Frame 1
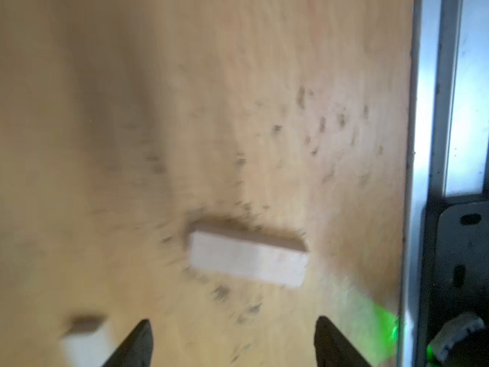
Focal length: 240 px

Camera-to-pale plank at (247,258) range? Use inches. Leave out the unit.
5.9
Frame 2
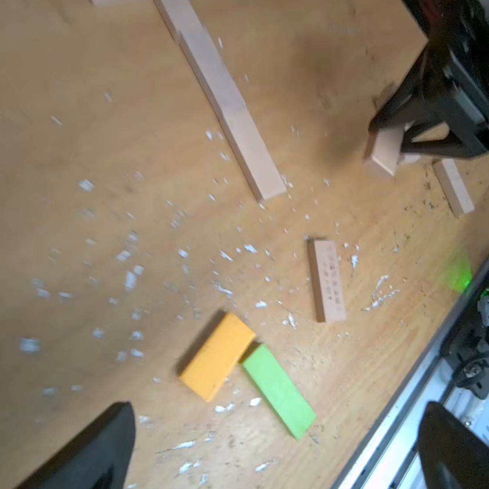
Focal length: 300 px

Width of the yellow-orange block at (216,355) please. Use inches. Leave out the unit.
1.2
